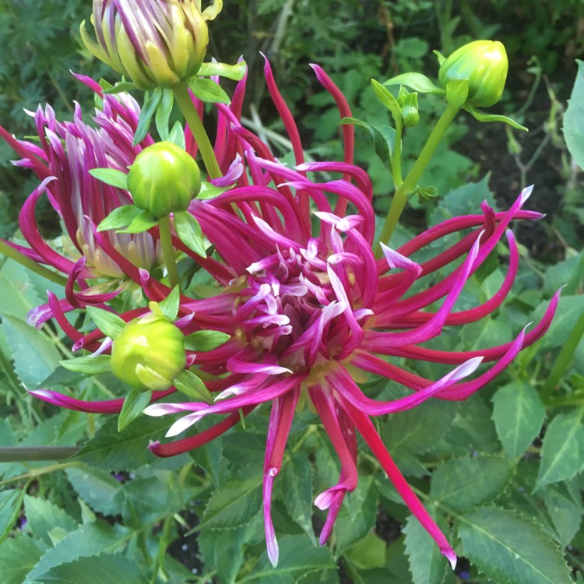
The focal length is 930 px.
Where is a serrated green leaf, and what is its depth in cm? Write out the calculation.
Position in the image: (122, 445)
Endpoints: (75, 459), (170, 424)
Size in pixels = √((170 - 75)² + (459 - 424)²) = 101 px
True size ≈ 3.9 cm
Distance = focal length · true size / size in pixels = 930 · 3.9 / 101 = 35.9 cm
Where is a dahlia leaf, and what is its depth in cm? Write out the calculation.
Position in the image: (469, 481)
Endpoints: (430, 492), (513, 469)
Size in pixels = √((513 - 430)² + (492 - 469)²) = 86 px
True size ≈ 3.8 cm
Distance = focal length · true size / size in pixels = 930 · 3.8 / 86 = 41.1 cm
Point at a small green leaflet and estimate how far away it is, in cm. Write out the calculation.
Position in the image: (88, 364)
Endpoints: (61, 364), (110, 364)
Size in pixels = 110 - 61 = 49 px
True size ≈ 1.5 cm
Distance = focal length · true size / size in pixels = 930 · 1.5 / 49 = 28.5 cm
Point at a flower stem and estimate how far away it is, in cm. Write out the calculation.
Position in the image: (414, 175)
Endpoints: (377, 256), (452, 107)
Size in pixels = √((452 - 377)² + (256 - 107)²) = 167 px
True size ≈ 5.7 cm
Distance = focal length · true size / size in pixels = 930 · 5.7 / 167 = 31.7 cm
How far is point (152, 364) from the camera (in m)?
0.268
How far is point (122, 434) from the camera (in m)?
0.353
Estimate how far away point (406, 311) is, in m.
0.315
